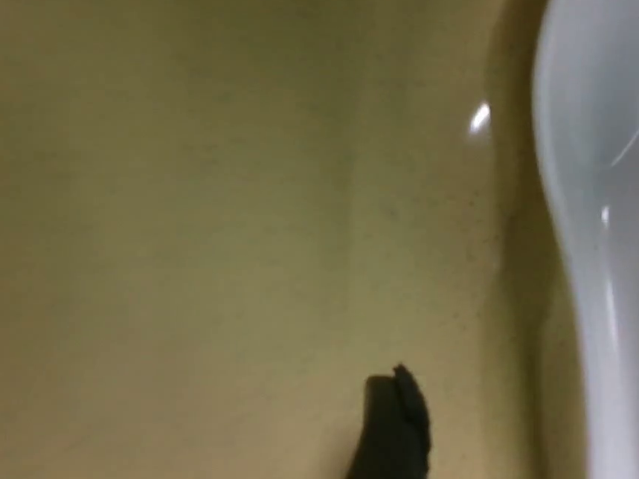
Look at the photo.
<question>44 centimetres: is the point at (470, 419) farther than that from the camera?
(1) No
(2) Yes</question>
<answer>1</answer>
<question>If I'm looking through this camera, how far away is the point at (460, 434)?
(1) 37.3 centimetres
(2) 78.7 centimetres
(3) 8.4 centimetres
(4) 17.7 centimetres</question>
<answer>4</answer>
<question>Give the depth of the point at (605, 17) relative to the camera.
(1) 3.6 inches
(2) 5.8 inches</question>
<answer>2</answer>
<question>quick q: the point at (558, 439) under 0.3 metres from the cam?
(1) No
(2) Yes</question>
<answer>2</answer>
